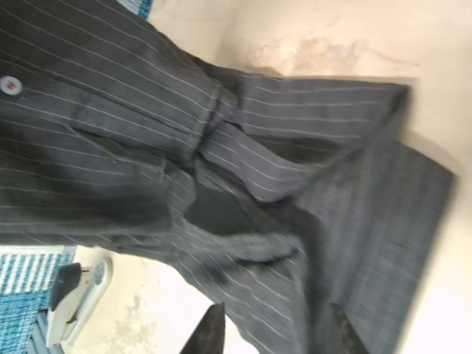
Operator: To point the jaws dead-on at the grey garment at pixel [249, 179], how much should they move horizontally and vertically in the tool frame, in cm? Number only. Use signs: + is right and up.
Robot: -1.9, -3.5
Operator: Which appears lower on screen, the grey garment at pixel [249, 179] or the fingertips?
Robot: the fingertips
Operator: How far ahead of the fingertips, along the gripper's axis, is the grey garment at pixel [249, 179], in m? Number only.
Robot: 0.153
